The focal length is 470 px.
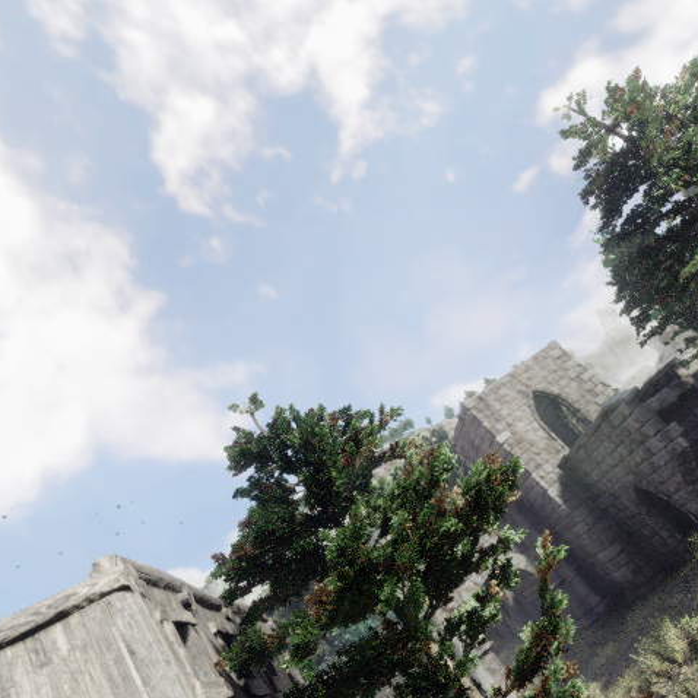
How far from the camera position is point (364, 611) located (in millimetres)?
6590

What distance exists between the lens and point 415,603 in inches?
224

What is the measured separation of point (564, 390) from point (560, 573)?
791 centimetres

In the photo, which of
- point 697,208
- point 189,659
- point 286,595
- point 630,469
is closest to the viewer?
point 189,659

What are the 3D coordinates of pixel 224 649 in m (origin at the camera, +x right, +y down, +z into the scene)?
(-2.19, 5.31, 7.87)

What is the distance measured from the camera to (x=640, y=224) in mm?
13904

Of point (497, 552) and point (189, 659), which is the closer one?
point (189, 659)

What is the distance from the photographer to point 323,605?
6.61 meters

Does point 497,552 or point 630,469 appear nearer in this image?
point 497,552

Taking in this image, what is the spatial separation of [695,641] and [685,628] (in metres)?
0.89

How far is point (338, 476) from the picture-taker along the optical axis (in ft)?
24.6

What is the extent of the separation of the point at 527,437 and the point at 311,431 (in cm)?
1510

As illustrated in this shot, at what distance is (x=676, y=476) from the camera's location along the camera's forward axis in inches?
542

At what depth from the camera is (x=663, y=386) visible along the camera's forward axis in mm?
16566

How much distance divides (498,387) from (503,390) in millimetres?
239

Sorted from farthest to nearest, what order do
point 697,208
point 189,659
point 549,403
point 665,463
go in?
point 549,403 > point 665,463 > point 697,208 > point 189,659

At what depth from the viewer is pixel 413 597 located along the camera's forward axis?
5.67 m

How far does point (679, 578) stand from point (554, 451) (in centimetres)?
622

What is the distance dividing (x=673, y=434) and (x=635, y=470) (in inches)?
99.3

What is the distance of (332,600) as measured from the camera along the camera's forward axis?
669 centimetres

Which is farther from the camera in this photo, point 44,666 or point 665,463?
point 665,463

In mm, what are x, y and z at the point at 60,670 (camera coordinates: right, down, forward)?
(-3429, 3858, 5360)

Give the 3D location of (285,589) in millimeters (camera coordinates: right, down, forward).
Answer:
(-1168, 4482, 8339)
